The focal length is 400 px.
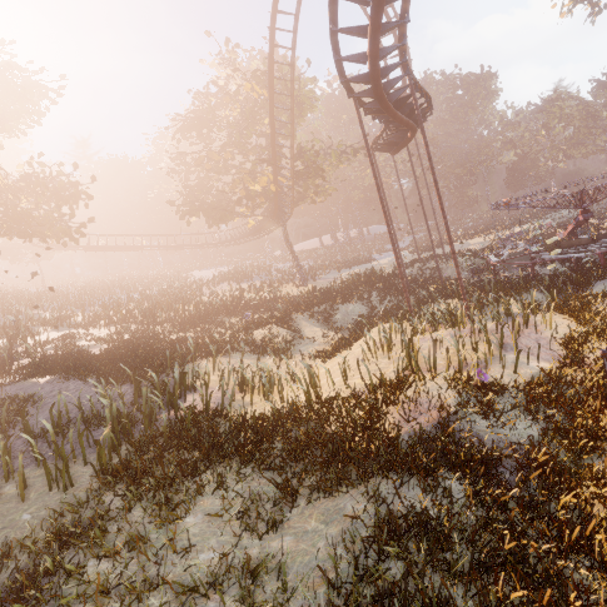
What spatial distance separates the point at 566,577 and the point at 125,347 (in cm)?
2001

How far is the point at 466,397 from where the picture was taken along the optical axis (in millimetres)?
8786

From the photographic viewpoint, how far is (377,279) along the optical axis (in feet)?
91.1

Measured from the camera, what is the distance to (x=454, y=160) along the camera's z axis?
235 ft

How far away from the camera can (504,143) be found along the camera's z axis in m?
67.2

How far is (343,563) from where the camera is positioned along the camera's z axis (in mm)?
5517

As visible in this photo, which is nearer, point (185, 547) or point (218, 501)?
point (185, 547)

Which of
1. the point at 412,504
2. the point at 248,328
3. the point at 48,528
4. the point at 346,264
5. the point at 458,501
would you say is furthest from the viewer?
the point at 346,264

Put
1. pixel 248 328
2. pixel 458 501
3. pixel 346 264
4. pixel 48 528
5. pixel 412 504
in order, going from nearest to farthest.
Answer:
1. pixel 412 504
2. pixel 458 501
3. pixel 48 528
4. pixel 248 328
5. pixel 346 264

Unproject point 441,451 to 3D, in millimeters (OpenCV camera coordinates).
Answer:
(2582, 2719, 7375)

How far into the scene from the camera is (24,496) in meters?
8.29

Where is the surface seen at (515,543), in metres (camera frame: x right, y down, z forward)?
(2.72, 3.06, 5.07)

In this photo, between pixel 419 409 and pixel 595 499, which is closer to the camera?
pixel 595 499

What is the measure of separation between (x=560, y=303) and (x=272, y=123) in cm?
2136

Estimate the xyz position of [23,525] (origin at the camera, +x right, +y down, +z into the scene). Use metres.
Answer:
(-4.69, 3.73, 7.54)

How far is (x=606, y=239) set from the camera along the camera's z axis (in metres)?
18.8

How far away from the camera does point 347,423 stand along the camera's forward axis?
8.68 m

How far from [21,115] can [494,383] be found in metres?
25.7

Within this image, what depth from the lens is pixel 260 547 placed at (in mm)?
6224

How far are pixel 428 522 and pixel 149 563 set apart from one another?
3.85 m

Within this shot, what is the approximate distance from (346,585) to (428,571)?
41.6 inches

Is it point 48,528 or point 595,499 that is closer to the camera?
point 595,499

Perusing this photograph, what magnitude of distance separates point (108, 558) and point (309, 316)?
55.3 ft
